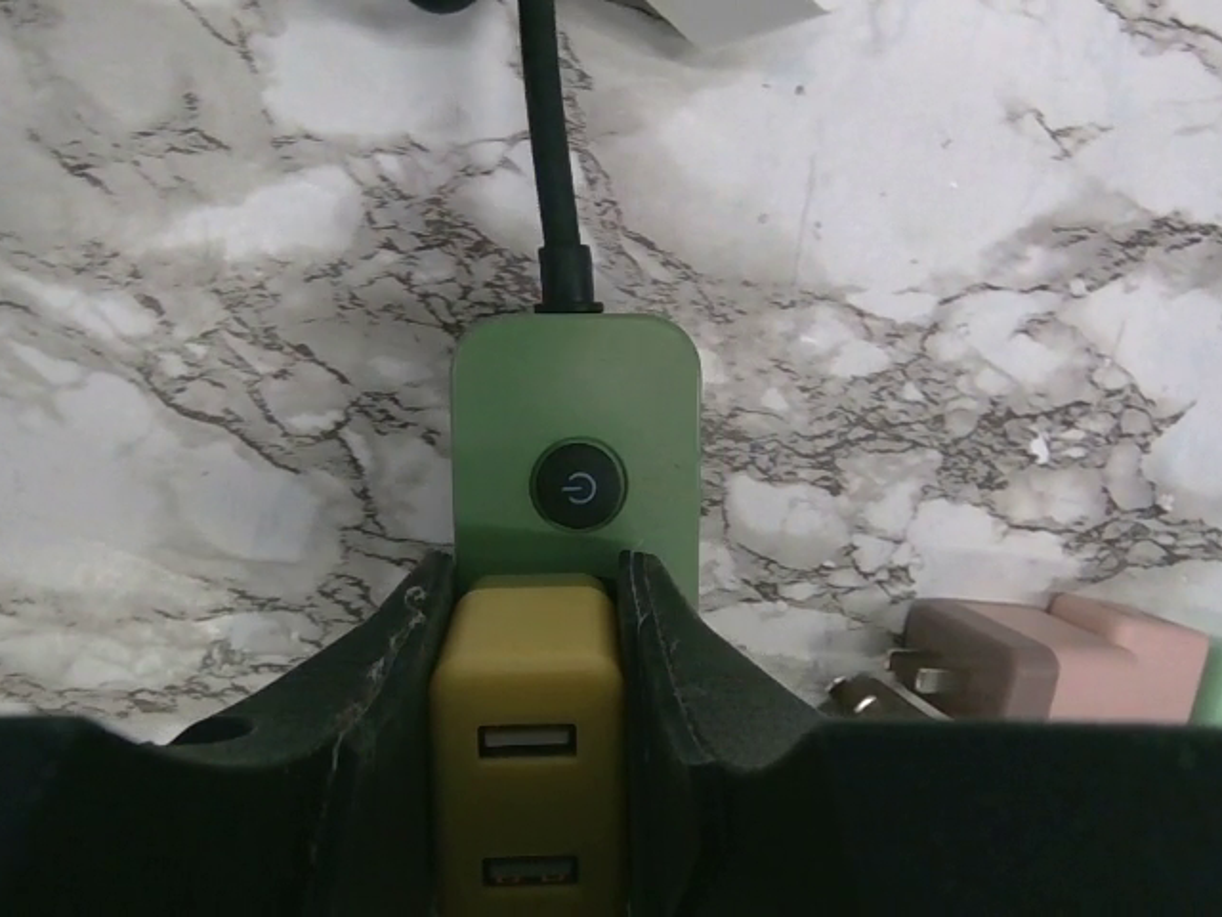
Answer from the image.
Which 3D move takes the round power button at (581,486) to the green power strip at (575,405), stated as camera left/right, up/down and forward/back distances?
Left by 0.1 cm / up by 1.4 cm / back by 0.1 cm
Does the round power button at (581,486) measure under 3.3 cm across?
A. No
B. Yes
B.
